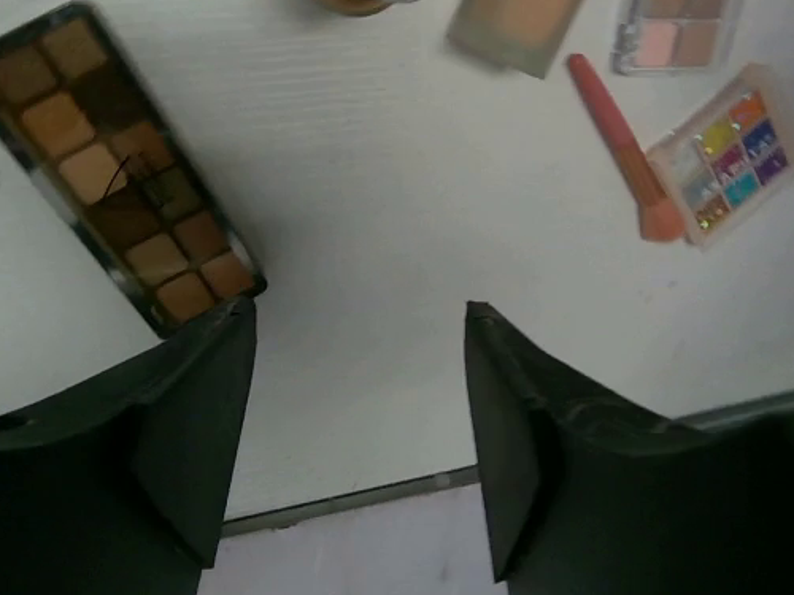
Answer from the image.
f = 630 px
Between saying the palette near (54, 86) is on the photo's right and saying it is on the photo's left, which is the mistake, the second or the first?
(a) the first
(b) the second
(a) the first

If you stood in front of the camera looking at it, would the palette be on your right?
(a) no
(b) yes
(b) yes

